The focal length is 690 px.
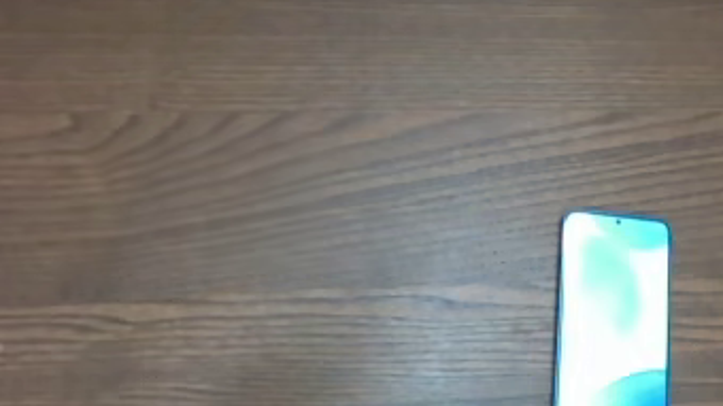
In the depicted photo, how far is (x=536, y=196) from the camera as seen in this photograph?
46.0 cm

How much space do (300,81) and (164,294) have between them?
164mm

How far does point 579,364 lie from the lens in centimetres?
42.3

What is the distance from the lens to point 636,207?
18.06 inches

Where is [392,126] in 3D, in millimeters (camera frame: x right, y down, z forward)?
(22, -51, 473)

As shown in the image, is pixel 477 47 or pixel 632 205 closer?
pixel 632 205

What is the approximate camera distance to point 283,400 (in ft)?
1.39

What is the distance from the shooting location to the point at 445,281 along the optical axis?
1.458 ft

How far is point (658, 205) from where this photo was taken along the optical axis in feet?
1.51

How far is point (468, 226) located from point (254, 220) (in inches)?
5.45

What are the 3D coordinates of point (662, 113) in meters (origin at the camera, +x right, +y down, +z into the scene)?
(0.217, -0.065, 0.478)

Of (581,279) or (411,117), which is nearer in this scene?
(581,279)

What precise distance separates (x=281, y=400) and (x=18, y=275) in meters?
0.17

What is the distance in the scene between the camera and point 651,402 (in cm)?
41.5

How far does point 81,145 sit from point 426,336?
24.9cm

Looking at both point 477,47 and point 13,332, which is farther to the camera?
point 477,47

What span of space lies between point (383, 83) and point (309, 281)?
0.474 feet

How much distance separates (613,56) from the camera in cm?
49.0

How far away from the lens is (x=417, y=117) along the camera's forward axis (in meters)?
0.47

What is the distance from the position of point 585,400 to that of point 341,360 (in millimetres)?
157

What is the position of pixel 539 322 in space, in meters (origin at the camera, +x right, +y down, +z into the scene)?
(0.116, 0.078, 0.437)
